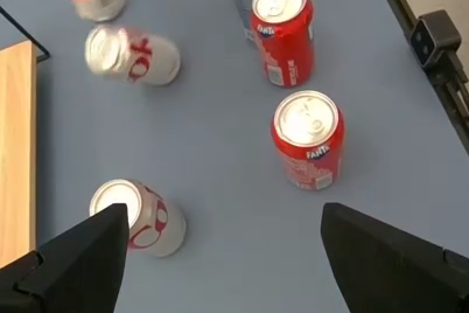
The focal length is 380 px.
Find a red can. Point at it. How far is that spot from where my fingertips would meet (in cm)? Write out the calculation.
Where the fingertips would meet: at (225, 220), depth: about 11.0 cm
Red can: at (281, 4), depth: about 38.1 cm
Ahead = object depth - fingertip depth = 38.1 - 11.0 = 27.1 cm
Right of the fingertips: about 8.3 cm
Down from the fingertips: about -17.1 cm
Total distance = sqrt(ahead^2 + right^2 + down^2) = sqrt(27.1^2 + 8.3^2 + (-17.1)^2) = 33.1 cm
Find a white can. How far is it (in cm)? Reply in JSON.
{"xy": [131, 55], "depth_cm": 45.0}
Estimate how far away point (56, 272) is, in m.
0.065
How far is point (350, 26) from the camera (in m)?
0.476
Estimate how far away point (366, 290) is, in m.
0.083
